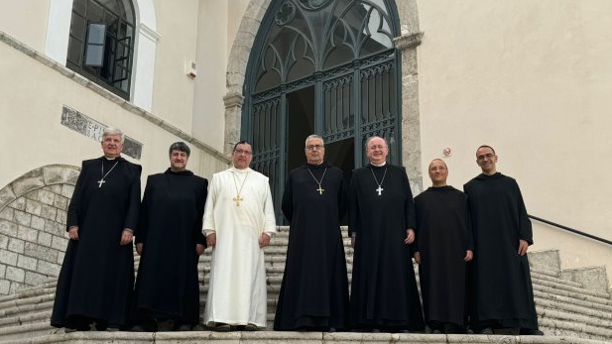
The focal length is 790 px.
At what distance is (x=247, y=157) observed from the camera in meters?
5.99

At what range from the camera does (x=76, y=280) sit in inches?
218

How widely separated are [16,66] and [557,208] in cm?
672

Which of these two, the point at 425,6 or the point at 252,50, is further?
the point at 252,50

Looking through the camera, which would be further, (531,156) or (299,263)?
(531,156)

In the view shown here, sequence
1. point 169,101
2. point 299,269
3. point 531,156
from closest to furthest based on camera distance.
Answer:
point 299,269 < point 531,156 < point 169,101

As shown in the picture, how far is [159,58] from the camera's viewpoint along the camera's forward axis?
480 inches

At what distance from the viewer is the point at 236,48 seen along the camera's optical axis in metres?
13.5

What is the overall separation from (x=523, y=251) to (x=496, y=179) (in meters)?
0.59

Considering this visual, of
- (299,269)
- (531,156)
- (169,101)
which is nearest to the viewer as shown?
(299,269)

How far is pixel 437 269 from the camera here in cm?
564

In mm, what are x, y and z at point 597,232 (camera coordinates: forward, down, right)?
(8937, 685, 3300)

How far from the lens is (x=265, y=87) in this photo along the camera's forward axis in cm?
1323

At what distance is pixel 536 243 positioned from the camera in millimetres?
9374

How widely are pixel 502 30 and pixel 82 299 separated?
23.0ft

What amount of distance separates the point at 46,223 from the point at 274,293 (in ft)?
14.4

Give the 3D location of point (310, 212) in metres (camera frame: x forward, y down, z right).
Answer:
(5.71, 0.29, 0.04)

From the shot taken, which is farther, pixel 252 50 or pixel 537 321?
pixel 252 50

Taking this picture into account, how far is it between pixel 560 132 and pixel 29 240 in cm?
653

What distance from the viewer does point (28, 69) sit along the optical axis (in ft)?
31.9

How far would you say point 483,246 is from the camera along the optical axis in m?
5.75

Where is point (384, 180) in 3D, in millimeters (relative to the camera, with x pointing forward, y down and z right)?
(5940, 67, 590)

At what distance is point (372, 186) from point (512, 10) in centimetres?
553
